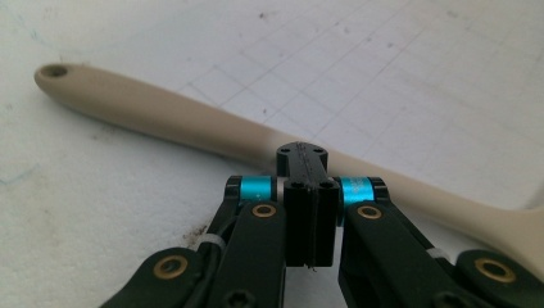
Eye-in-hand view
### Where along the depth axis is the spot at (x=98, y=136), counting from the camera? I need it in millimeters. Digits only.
129

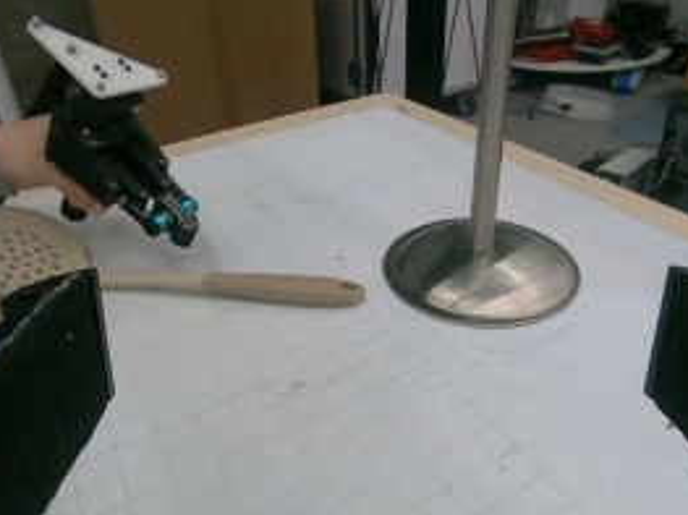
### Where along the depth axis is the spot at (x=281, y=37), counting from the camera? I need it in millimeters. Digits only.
2151

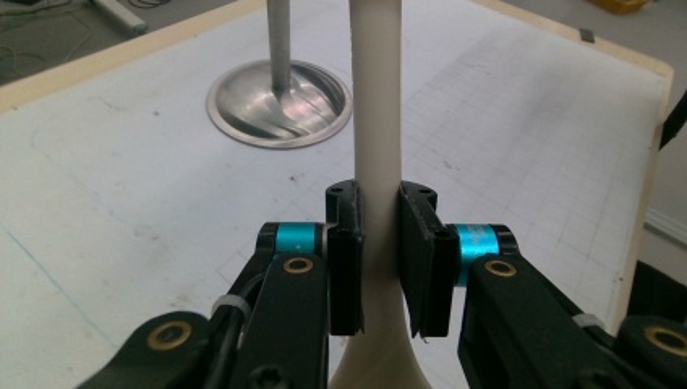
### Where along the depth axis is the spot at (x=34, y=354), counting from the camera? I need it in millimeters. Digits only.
201

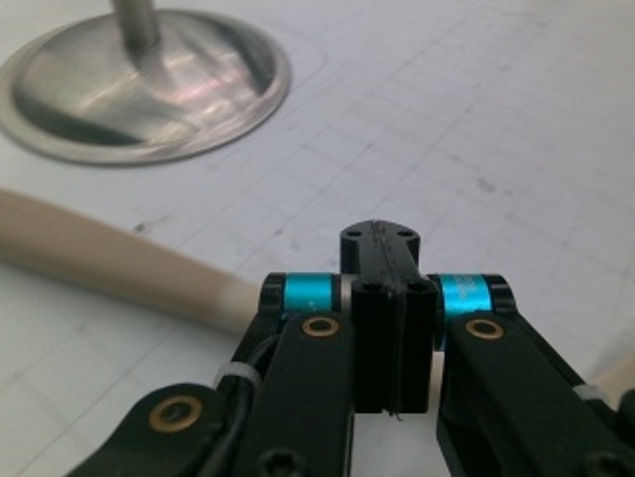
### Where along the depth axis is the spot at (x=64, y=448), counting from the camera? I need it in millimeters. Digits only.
118

